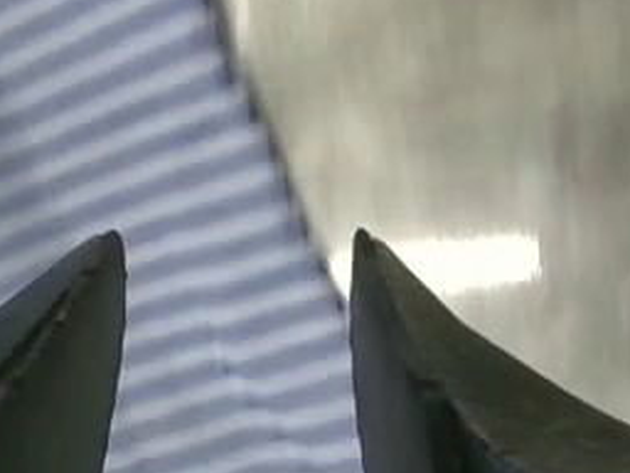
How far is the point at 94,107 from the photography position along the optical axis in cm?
23.5

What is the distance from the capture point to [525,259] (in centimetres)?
20.7

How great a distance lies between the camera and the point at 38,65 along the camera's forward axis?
237 mm

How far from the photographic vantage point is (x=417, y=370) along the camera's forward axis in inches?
3.67

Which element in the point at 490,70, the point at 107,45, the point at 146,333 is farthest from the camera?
the point at 146,333

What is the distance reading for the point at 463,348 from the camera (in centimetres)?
10.0

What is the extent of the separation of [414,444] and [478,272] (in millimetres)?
133

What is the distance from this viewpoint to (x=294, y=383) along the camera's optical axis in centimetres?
23.9

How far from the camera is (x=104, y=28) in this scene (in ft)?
0.742

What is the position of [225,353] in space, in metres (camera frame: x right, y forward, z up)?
(-0.023, 0.244, -0.029)

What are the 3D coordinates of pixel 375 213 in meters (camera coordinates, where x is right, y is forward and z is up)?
(0.013, 0.216, 0.005)

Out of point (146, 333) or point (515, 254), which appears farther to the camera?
point (146, 333)

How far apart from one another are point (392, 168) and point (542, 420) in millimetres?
133

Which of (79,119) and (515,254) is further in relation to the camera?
(79,119)

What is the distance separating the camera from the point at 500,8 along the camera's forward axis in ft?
0.628

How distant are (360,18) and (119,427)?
0.132 meters

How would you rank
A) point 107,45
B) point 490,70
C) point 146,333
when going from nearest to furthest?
point 490,70
point 107,45
point 146,333

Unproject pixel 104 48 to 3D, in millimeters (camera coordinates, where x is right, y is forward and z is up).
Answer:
(-51, 228, 45)

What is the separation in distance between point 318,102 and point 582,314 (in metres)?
0.071

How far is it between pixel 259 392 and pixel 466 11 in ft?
0.352

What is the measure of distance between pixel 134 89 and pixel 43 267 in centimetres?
6.0

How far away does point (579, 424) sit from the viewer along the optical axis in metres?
0.080

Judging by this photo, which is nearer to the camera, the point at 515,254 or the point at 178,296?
the point at 515,254
